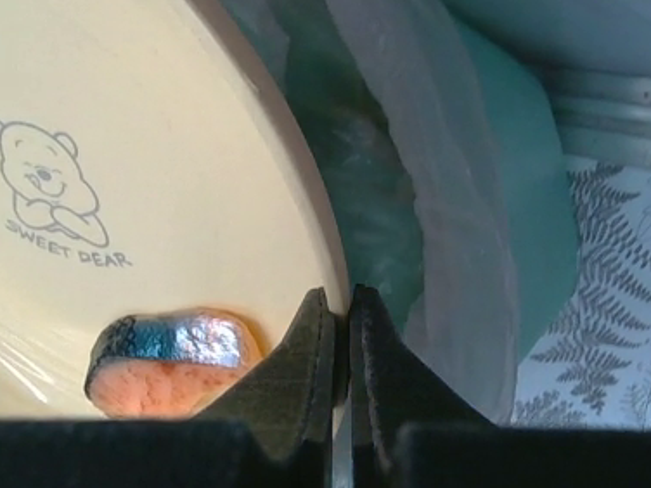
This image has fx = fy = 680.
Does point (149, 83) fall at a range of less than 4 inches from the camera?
no
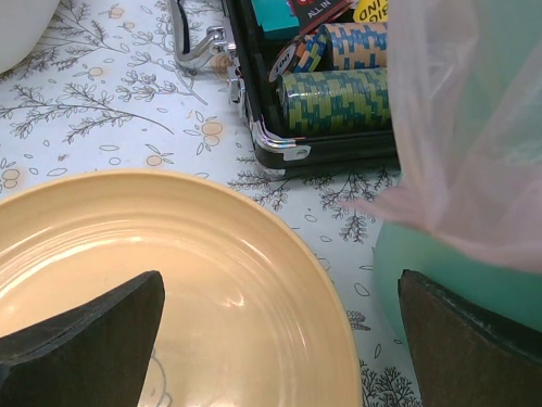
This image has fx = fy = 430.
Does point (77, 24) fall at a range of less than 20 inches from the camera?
yes
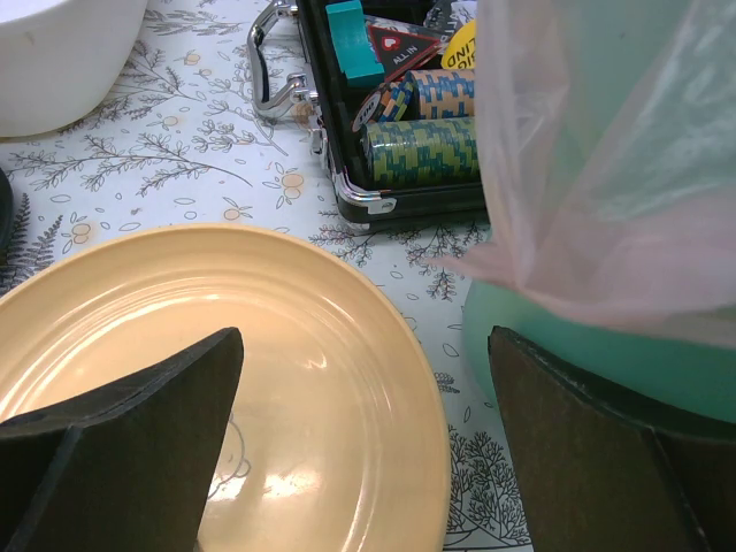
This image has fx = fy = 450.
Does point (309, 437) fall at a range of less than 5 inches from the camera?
no
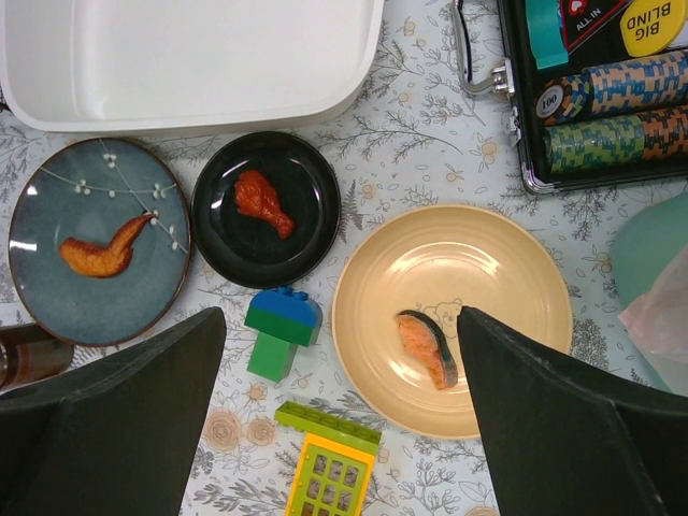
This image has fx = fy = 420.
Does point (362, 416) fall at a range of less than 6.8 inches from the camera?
no
